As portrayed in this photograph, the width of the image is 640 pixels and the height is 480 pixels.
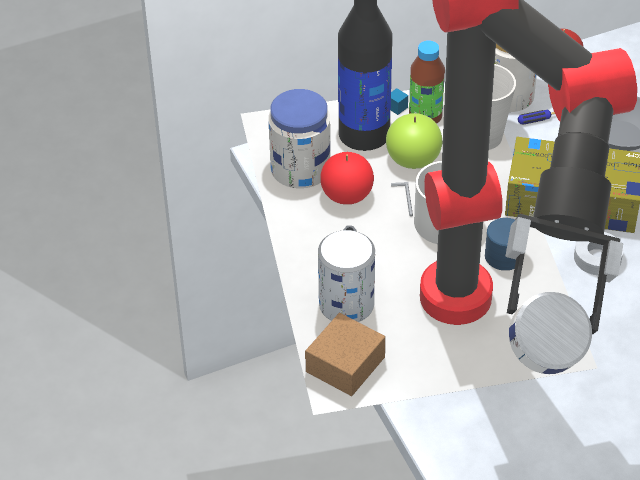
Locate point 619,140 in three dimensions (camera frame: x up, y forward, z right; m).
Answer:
(0.145, 2.409, 0.437)

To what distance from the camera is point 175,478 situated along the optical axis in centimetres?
314.1

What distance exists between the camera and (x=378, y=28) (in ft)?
7.424

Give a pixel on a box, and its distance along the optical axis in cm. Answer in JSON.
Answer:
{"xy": [345, 354], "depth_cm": 208.8}

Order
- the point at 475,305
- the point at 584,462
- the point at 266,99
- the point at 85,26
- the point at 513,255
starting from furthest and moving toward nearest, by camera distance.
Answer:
1. the point at 85,26
2. the point at 266,99
3. the point at 475,305
4. the point at 584,462
5. the point at 513,255

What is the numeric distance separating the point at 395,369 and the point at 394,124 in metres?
0.399

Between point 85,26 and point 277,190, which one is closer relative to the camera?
point 277,190

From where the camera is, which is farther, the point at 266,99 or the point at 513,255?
the point at 266,99

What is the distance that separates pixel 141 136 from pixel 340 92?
4.935 ft

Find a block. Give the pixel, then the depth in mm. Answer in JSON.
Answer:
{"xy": [398, 101], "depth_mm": 2441}

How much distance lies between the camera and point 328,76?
288.2cm

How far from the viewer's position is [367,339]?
2.105 m

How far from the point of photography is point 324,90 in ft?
9.519

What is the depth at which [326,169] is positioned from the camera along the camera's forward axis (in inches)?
90.47

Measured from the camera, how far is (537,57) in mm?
1838

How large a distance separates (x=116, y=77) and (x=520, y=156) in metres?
1.824

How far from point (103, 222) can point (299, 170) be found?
53.61 inches

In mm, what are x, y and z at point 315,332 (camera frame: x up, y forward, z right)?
(-122, 2171, -6)

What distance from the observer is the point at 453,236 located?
6.829 feet
